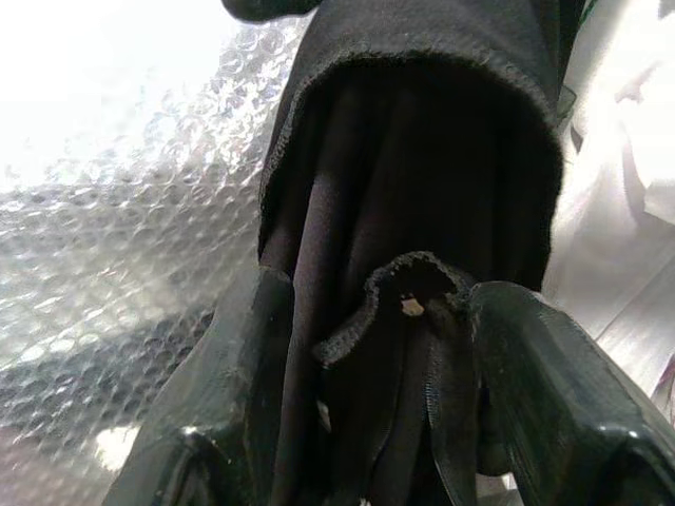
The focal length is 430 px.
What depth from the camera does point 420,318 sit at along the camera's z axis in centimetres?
12.1

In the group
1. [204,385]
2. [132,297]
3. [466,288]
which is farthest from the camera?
[132,297]

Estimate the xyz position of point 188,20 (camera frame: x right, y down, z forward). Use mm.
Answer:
(-50, -76, 141)

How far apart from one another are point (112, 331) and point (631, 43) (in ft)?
1.592

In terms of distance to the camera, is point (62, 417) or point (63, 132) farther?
point (62, 417)

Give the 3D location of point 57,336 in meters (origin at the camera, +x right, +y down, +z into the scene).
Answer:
(-0.111, 0.033, 0.166)

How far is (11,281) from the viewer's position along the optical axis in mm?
150

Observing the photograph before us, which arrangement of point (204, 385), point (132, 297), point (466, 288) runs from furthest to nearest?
point (132, 297)
point (466, 288)
point (204, 385)

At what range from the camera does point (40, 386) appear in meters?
0.171

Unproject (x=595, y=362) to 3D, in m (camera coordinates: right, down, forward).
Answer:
(0.037, 0.016, 0.063)

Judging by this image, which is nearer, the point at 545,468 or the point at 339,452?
the point at 545,468

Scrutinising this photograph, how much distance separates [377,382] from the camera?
13.0 centimetres

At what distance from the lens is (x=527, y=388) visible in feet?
0.224

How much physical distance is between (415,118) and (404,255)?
0.036m

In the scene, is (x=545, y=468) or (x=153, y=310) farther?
(x=153, y=310)

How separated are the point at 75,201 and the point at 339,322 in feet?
0.328

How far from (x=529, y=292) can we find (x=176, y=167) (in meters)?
0.127

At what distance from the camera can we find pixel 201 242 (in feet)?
0.580

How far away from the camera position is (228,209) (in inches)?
6.84

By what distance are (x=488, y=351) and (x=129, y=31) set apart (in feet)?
0.452

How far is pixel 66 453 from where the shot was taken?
0.620 ft

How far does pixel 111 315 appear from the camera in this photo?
17.4cm
